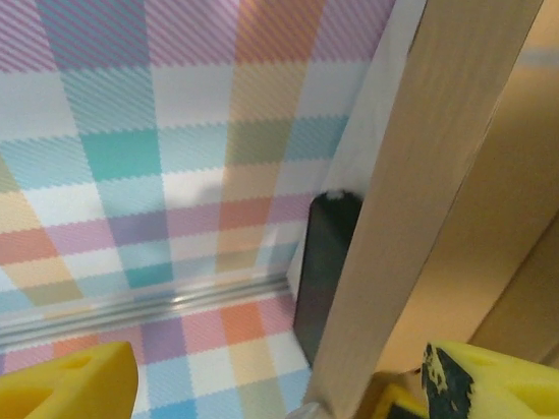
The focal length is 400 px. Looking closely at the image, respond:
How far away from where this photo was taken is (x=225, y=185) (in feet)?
1.990

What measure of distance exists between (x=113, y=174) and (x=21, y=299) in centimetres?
38.2

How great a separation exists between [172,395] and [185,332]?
5.07 inches

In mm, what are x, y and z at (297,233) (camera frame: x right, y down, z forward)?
(36, 48, 799)

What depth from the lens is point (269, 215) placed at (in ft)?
2.341

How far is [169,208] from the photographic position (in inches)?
24.29

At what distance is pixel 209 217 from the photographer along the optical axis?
0.668m

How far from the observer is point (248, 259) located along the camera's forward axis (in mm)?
843

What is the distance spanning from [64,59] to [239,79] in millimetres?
177

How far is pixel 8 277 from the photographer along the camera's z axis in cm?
64.4

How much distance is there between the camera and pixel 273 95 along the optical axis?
1.587 ft

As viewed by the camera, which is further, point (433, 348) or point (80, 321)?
point (80, 321)

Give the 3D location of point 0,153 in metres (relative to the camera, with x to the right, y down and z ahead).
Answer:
(-0.313, -0.064, 0.439)

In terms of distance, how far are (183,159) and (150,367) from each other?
49.9cm

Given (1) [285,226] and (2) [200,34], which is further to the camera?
(1) [285,226]

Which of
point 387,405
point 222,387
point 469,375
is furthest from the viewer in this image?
point 222,387

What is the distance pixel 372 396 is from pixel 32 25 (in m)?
0.428

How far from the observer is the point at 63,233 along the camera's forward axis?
0.590 metres

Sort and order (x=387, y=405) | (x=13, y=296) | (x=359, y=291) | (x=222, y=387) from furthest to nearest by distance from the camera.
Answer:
(x=222, y=387) → (x=13, y=296) → (x=387, y=405) → (x=359, y=291)

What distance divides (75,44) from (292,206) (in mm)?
433

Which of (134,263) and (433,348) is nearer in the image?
(433,348)

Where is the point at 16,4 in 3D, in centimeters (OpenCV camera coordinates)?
(-21.7, -16.9, 32.3)

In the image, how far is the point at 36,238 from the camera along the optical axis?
58.3 cm
